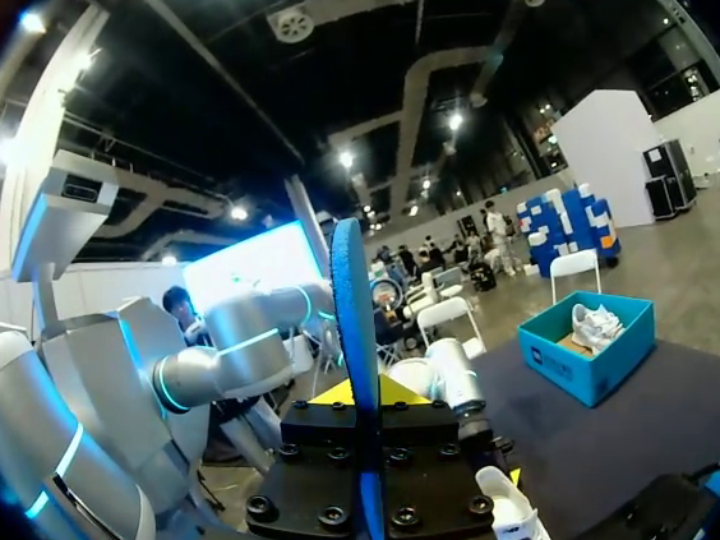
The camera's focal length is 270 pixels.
The camera is separated from the point at column 541, row 227 by 3.78 metres.
Comparing the point at column 236, row 404 with the point at column 387, row 204, the object at greater depth is the point at column 387, row 204.
Between the point at column 402, row 150 and the point at column 236, row 404, the distance is 5.72 metres.
Between the point at column 573, row 396 and the point at column 402, row 150, the one that lies farther from the camera is the point at column 402, row 150.
Of the point at column 419, row 224 and the point at column 382, row 120, nearest the camera position is the point at column 382, row 120.
Straight-line distance, the point at column 382, row 120 to the point at column 573, row 396: 5.08 metres.
